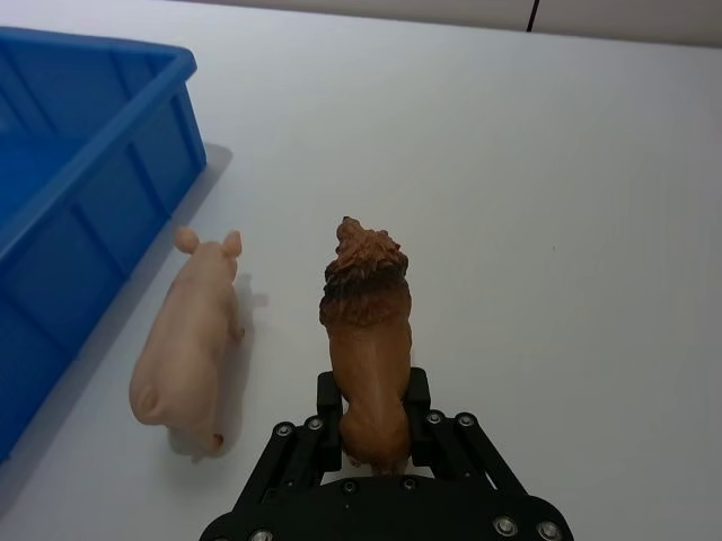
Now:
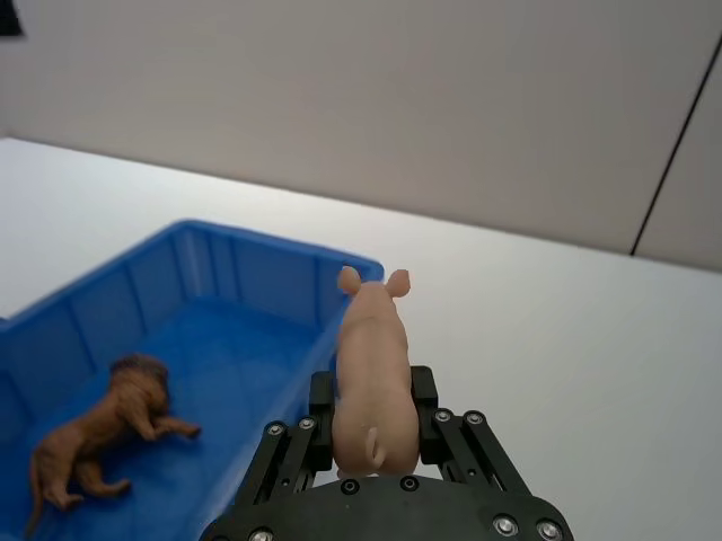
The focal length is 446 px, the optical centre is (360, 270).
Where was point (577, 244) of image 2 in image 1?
[468, 26]
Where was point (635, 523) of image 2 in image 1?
[473, 296]
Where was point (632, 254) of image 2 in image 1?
[529, 30]
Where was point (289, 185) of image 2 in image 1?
out of view
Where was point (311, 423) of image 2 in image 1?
on the gripper
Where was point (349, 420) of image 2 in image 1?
moved
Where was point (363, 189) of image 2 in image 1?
out of view
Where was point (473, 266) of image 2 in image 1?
[344, 61]
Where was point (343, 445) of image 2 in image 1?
moved
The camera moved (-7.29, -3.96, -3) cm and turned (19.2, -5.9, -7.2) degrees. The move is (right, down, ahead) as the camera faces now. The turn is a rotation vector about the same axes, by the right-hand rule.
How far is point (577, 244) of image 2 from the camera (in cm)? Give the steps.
Same point in image 1: (468, 26)
Lens distortion: small
With the camera's turn undone = (468, 26) rotated by (-19.2, 5.9, 7.2) degrees = (522, 207)
Disparity in x = 522 − 577 = -55 px
Pixels from centre = 522 − 360 = 162 px
Depth = (focal length × move right − pixels from centre × move ahead) / disparity = (446 × (-7.29) − 162 × (-3)) / (-55) = (-3251.34 − (-486)) / (-55) = -2765.34 / (-55) = 50.3 cm
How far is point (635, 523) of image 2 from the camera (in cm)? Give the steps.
Same point in image 1: (473, 296)
Lens distortion: small
With the camera's turn undone = (473, 296) rotated by (-19.2, 5.9, 7.2) degrees = (521, 478)
Disparity in x = 521 − 635 = -114 px
Pixels from centre = 521 − 360 = 161 px
Depth = (focal length × move right − pixels from centre × move ahead) / disparity = (446 × (-7.29) − 161 × (-3)) / (-114) = (-3251.34 − (-483)) / (-114) = -2768.34 / (-114) = 24.3 cm
